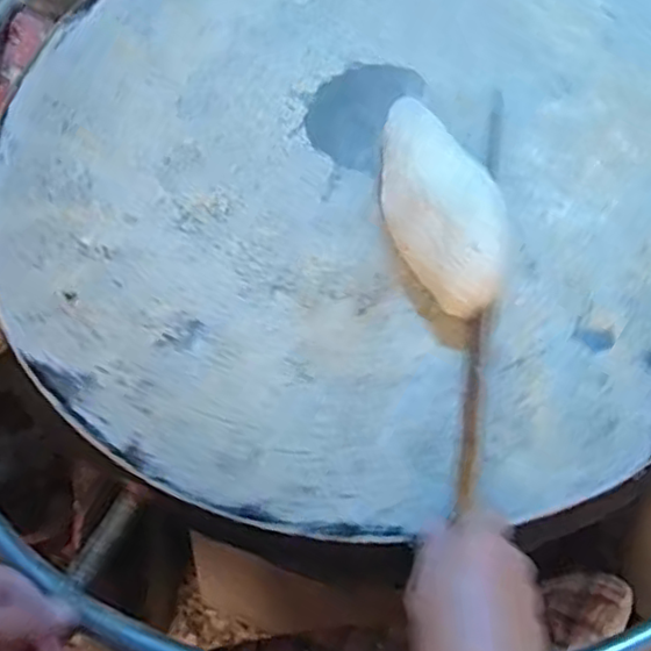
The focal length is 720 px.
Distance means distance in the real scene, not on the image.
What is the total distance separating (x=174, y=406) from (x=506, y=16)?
17.93 inches

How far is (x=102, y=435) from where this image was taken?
0.498m

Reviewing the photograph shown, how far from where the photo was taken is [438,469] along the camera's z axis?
467 mm

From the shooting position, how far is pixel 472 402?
1.584ft

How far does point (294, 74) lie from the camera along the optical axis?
24.34 inches

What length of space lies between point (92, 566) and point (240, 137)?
0.338 meters

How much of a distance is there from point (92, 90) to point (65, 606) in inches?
16.33

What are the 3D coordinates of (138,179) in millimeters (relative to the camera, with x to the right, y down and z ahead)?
(-148, -118, 582)

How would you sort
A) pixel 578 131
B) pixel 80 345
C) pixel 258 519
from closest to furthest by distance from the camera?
pixel 258 519 → pixel 80 345 → pixel 578 131

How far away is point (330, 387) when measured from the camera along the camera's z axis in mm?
498

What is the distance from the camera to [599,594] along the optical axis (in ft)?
1.874

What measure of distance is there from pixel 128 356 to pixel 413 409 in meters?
0.202

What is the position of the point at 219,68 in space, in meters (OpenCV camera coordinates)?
(-0.092, -0.226, 0.627)

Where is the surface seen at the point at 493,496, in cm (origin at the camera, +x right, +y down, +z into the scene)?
(10.7, 10.7, 45.7)

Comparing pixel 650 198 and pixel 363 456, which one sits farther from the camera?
pixel 650 198

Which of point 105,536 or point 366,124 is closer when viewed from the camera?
point 105,536

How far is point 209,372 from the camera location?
509 mm

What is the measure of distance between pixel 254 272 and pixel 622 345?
269 millimetres

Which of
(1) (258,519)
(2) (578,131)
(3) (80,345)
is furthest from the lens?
(2) (578,131)

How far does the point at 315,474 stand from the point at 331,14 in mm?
424

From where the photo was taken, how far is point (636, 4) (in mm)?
641

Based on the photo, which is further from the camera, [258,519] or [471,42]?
[471,42]

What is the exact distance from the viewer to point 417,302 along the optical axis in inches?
20.38
